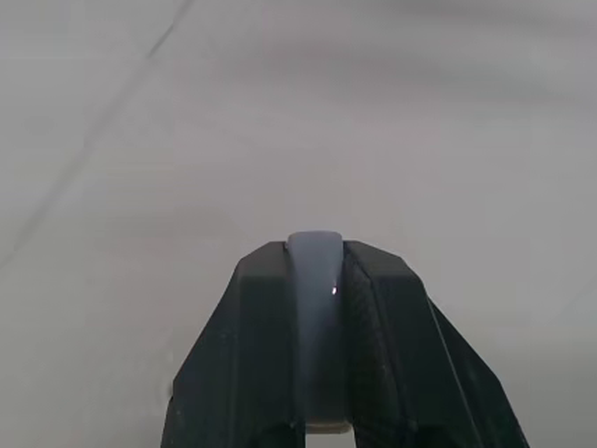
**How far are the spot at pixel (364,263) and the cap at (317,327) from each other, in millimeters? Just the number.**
12

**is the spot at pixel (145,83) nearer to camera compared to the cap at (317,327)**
no

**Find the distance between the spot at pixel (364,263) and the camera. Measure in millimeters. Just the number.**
81

